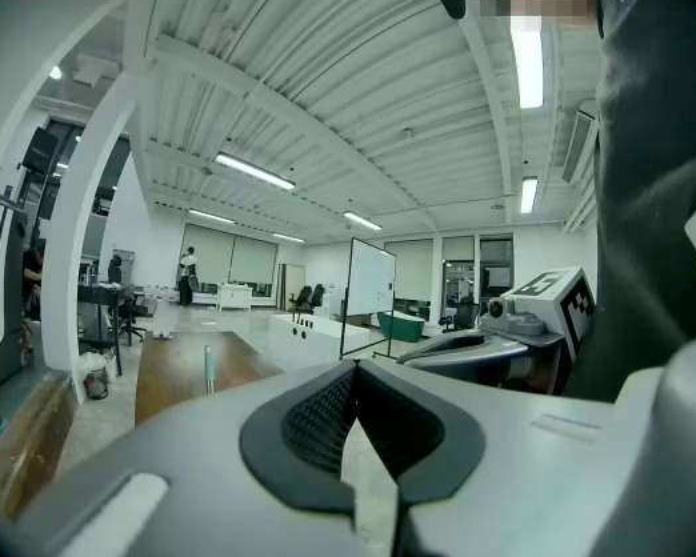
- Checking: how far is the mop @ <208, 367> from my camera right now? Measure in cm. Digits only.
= 46.7
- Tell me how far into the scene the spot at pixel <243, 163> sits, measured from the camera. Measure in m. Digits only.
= 2.167
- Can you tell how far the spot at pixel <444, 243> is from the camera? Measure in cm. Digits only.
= 450.8
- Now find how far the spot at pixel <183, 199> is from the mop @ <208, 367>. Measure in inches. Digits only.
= 207.3
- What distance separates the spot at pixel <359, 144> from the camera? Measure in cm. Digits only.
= 219.1
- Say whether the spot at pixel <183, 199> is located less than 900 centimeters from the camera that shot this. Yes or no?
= yes
